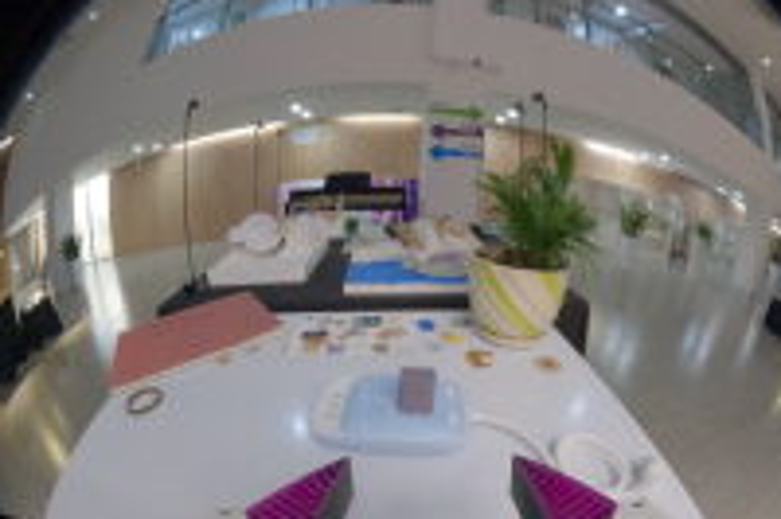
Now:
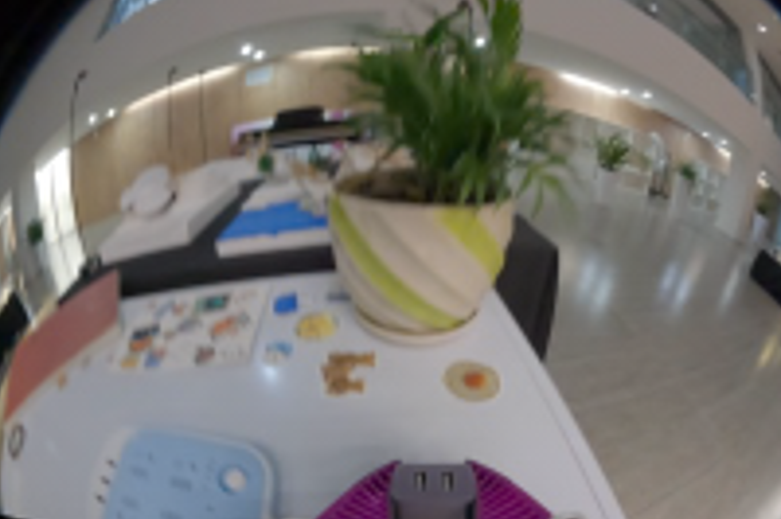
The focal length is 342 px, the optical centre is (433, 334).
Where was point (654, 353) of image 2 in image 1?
[670, 399]
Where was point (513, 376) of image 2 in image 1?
[570, 364]
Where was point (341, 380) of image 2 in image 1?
[479, 362]
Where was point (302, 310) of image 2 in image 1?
[439, 328]
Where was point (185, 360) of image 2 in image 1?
[365, 350]
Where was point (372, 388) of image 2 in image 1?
[497, 366]
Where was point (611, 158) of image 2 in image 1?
[633, 224]
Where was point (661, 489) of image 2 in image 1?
hidden
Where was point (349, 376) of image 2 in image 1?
[482, 360]
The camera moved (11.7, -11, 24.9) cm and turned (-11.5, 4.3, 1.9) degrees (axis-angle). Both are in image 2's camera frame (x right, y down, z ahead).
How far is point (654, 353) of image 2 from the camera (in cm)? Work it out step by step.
In image 1: (670, 399)
Lens distortion: too large to triangulate
Estimated depth ≈ 167.9 cm
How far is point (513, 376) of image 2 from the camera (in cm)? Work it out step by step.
In image 1: (570, 364)
Lens distortion: too large to triangulate
Estimated depth ≈ 32.6 cm
